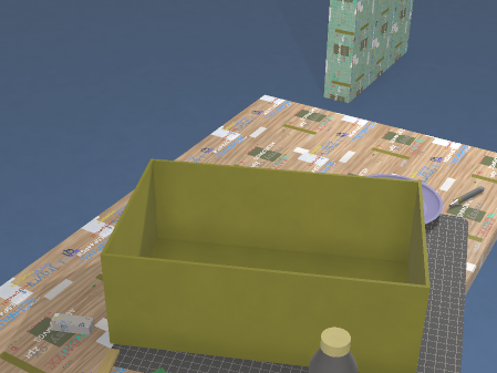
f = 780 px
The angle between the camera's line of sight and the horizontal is 31 degrees.
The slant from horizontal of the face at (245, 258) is 0 degrees.
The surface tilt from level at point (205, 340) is 90 degrees.
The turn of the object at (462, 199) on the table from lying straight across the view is 39 degrees.
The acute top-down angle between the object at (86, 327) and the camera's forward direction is 81 degrees.
